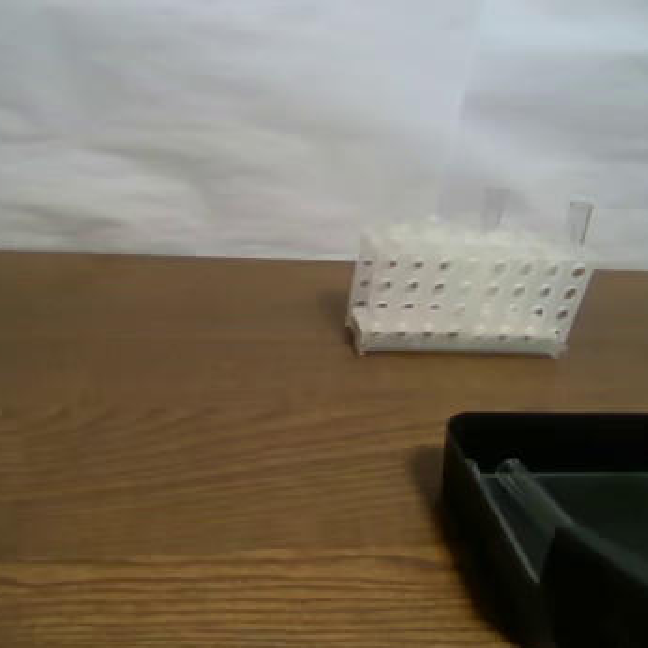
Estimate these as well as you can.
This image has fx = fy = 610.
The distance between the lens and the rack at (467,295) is 476 mm.
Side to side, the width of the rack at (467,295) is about 100 mm.
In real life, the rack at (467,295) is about 185 mm long.
